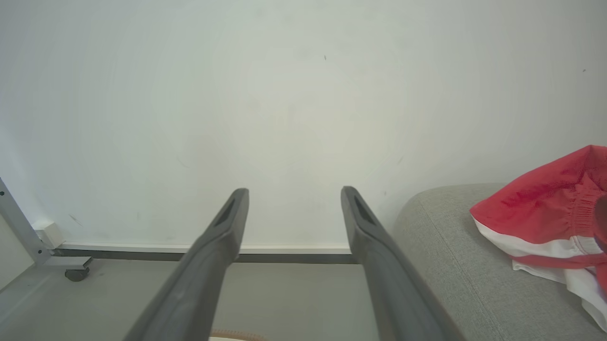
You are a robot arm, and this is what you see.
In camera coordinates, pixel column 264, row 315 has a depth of 23 in.
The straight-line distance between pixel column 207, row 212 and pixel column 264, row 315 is 13 in.
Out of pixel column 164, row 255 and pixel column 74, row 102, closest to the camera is pixel column 74, row 102.
